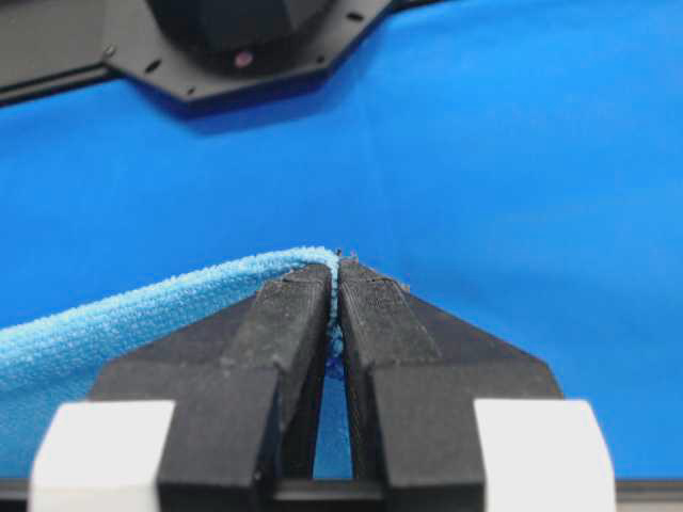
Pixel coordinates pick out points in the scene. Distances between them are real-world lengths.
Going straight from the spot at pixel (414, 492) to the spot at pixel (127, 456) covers 3.0 cm.
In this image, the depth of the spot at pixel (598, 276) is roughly 27.1 cm.
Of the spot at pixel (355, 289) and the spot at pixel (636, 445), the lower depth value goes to the spot at pixel (355, 289).
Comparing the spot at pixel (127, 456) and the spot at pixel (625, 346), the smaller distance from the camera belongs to the spot at pixel (127, 456).
